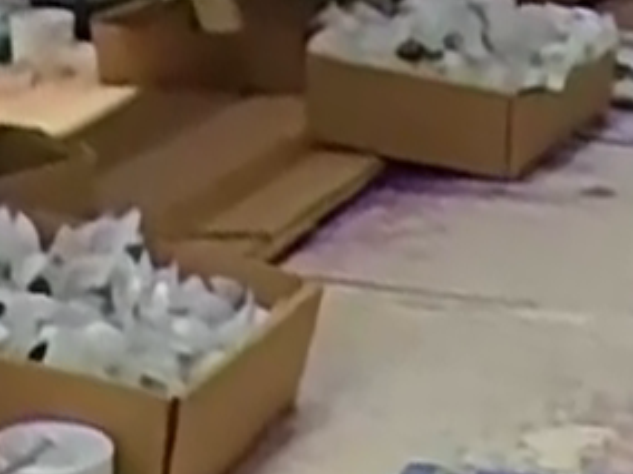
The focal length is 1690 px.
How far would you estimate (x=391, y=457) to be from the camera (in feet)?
2.660

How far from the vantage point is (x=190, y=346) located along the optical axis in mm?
828

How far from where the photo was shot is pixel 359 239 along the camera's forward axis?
112.1cm

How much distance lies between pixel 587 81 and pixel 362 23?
0.176 meters

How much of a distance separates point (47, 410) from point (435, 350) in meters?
0.247

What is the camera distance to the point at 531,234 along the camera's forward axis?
1092 mm

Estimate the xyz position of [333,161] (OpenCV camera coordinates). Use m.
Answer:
(0.013, -0.057, 1.288)

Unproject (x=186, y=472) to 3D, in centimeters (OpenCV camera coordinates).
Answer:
(-5.6, 10.3, 73.6)

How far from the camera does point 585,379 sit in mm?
876

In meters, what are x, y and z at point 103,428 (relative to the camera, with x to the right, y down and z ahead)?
(-0.089, 0.081, 0.715)

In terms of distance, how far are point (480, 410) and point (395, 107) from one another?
434 millimetres

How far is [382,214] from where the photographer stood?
1.152 metres

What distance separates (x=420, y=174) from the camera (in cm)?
124.8

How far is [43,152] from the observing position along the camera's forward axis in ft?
3.580

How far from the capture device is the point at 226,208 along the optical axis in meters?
1.358
